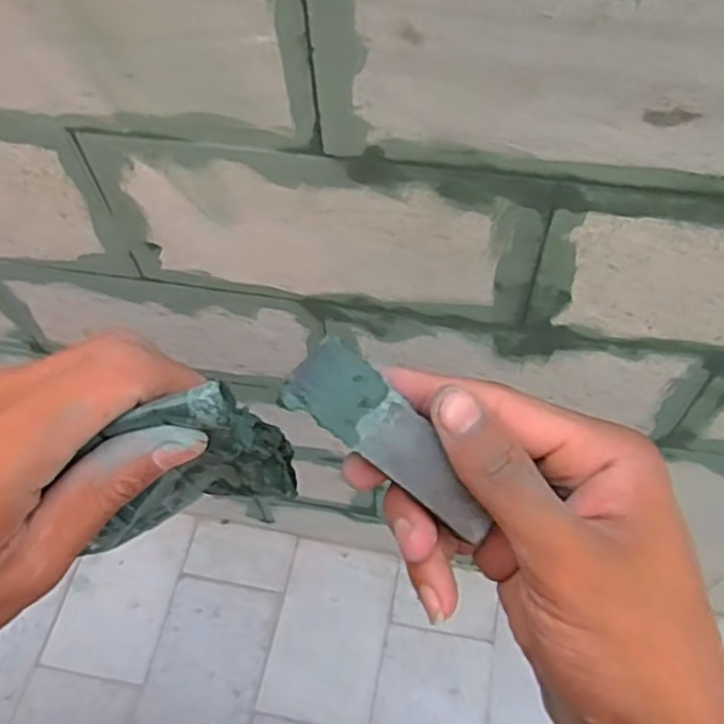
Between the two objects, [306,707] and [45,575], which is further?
[306,707]

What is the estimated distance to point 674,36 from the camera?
20.6 cm

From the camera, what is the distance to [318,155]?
27.5cm

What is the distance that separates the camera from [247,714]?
61.7 centimetres

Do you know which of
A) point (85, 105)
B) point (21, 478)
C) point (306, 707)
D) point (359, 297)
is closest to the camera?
point (21, 478)

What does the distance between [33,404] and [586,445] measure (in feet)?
0.53

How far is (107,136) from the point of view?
29.1 cm

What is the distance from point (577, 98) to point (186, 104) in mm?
143

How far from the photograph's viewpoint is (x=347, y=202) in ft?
0.97

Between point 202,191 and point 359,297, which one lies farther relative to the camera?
point 359,297

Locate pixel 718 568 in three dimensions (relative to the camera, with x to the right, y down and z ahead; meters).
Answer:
(0.289, 0.167, 0.561)

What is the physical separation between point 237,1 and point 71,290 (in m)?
0.23

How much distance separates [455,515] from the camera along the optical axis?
0.717 ft

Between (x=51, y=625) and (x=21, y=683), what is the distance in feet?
0.17

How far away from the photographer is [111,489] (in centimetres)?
20.8

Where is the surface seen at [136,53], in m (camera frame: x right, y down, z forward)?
(-0.081, -0.111, 0.252)

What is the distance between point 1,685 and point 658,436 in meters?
0.60

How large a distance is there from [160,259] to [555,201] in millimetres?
197

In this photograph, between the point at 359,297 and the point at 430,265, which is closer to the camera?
the point at 430,265

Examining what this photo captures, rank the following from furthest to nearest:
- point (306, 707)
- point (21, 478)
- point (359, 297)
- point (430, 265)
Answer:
point (306, 707) → point (359, 297) → point (430, 265) → point (21, 478)

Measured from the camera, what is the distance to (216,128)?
0.903ft

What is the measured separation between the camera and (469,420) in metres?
0.21

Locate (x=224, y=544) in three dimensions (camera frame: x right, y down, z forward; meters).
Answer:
(-0.136, 0.182, 0.698)
